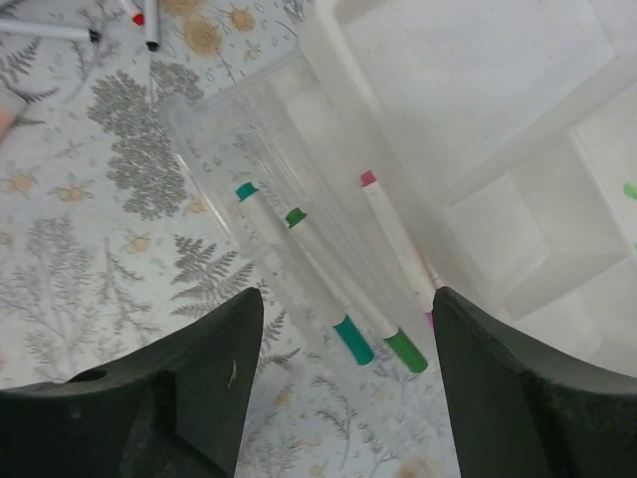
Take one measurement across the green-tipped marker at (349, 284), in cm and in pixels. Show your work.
Physical size ≈ 12.2 cm
Endpoints: (290, 213), (421, 370)
Size in the image = √((421 - 290)² + (370 - 213)²) = 204 px
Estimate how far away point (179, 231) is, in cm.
35.8
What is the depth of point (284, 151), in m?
0.248
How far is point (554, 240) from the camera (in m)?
0.219
